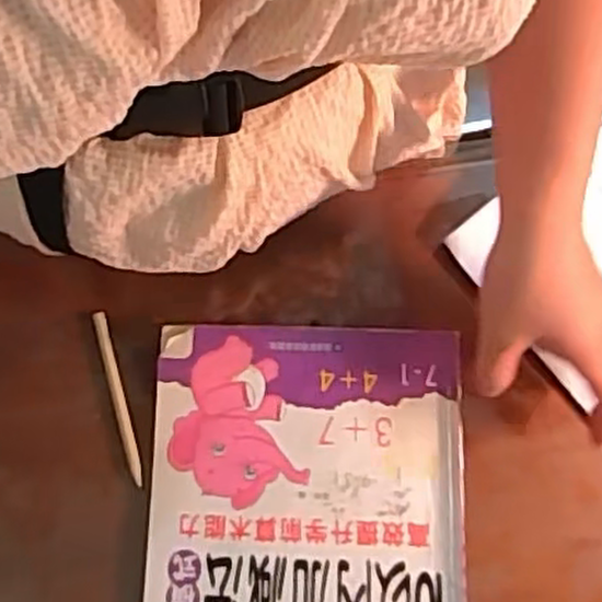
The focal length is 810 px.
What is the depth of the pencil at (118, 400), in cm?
50.3
